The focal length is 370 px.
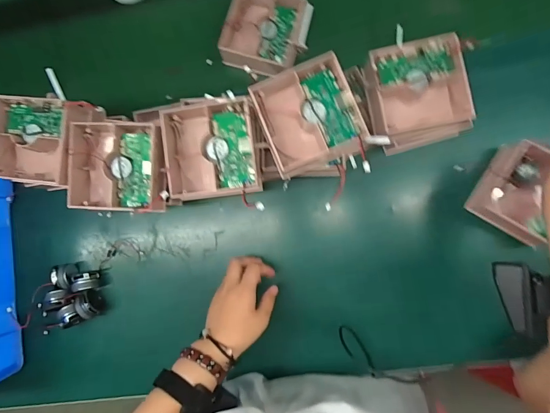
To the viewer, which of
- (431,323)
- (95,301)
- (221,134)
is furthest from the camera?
(431,323)

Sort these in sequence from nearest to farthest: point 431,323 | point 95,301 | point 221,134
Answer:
1. point 221,134
2. point 95,301
3. point 431,323

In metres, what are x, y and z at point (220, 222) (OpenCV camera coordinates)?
(-0.082, 0.024, 0.545)

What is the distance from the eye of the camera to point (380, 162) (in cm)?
64.6

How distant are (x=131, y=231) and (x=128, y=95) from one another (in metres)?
0.28

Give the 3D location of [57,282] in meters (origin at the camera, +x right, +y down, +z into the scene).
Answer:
(-0.320, 0.112, 0.515)

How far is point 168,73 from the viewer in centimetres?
73.0

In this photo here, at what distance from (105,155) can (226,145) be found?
139mm

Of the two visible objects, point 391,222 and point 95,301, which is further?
point 391,222

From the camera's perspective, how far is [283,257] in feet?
1.98

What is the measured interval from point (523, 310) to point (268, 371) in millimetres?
328

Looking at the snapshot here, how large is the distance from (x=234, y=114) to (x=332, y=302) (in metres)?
0.37

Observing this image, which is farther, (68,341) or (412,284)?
(412,284)

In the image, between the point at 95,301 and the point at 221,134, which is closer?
the point at 221,134

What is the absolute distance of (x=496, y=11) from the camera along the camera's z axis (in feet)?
1.81

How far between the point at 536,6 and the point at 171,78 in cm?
60.2

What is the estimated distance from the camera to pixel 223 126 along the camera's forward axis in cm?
41.5

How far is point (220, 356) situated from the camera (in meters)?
0.40

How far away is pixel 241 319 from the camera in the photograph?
16.92 inches

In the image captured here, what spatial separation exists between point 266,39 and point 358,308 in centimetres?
45.0

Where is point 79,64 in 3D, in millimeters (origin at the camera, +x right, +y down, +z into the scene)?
(-327, -238, 588)

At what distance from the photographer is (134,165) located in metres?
0.42

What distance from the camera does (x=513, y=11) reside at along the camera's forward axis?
0.55 meters
